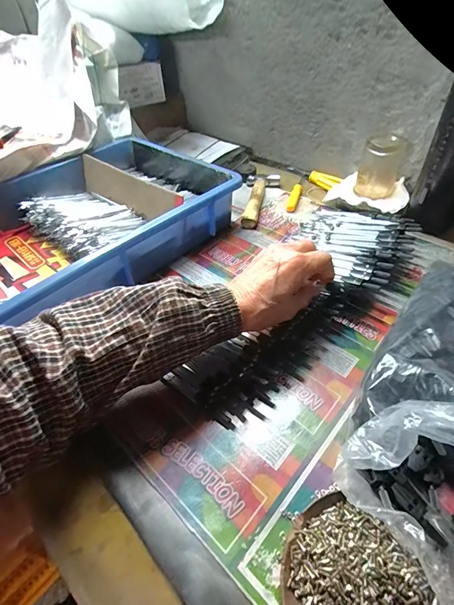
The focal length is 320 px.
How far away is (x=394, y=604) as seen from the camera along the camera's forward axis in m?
0.195

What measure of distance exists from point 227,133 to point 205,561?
28.46 inches

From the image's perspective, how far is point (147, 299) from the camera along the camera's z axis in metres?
0.256

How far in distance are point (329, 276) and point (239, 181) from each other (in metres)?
0.216

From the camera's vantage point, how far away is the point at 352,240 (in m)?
0.424

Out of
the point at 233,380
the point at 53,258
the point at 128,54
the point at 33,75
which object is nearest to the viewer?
the point at 233,380

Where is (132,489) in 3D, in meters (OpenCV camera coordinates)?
(-0.076, 0.149, 0.259)

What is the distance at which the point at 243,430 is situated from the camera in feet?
0.960

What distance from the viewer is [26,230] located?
0.516m

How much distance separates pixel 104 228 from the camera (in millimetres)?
443

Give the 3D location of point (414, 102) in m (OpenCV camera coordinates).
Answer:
(0.260, -0.278, 0.450)

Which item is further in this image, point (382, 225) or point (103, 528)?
point (382, 225)

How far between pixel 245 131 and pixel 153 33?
0.227 meters

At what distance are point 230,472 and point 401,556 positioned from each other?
0.127 meters

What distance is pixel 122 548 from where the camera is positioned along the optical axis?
236 millimetres

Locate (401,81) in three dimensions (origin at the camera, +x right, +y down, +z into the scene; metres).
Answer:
(0.240, -0.304, 0.445)

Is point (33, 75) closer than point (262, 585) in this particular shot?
No

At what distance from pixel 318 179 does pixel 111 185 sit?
0.356m

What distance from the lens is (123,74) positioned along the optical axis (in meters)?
0.580

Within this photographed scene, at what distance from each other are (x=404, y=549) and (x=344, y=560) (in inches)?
1.58

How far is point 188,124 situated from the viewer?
2.371 feet

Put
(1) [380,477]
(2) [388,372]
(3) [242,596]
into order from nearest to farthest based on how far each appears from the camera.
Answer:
(3) [242,596] < (1) [380,477] < (2) [388,372]

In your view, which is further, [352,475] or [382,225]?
[382,225]
